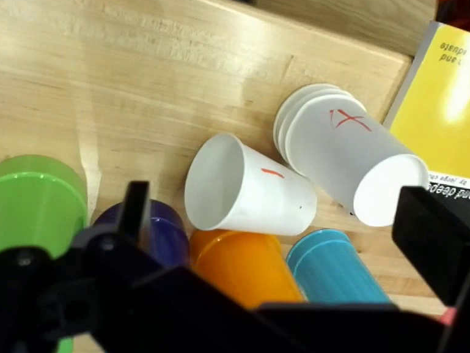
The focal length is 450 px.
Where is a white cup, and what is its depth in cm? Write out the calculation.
Position in the image: (249, 196)
Opposite edges: (248, 231), (254, 150)
Span in the image = √((254 - 248)² + (231 - 150)²) = 81 px
Real span ≈ 6.6 cm
Depth = focal length × real span / span in the image = 450 × 6.6 / 81 = 36.7 cm
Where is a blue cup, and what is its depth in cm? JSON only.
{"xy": [332, 277], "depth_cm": 42.3}
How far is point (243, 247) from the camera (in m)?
0.387
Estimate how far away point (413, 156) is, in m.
0.298
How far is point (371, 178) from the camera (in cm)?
29.6
